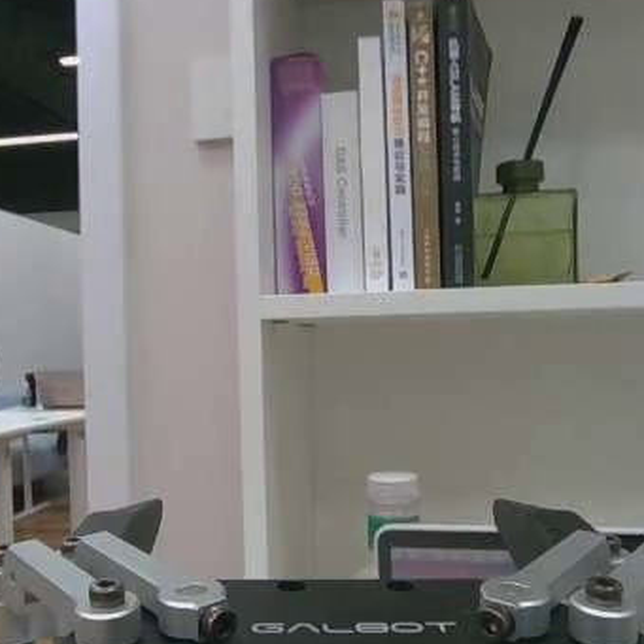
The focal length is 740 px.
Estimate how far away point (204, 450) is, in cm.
82.5
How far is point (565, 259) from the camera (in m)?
0.629
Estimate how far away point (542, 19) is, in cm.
74.8
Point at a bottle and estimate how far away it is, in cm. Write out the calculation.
Position in the image: (391, 490)
Endpoints: (369, 510), (418, 510)
Span in the image = 418 − 369 = 49 px
True span ≈ 3.8 cm
Depth = focal length × true span ÷ span in the image = 740 × 3.8 ÷ 49 = 57.4 cm
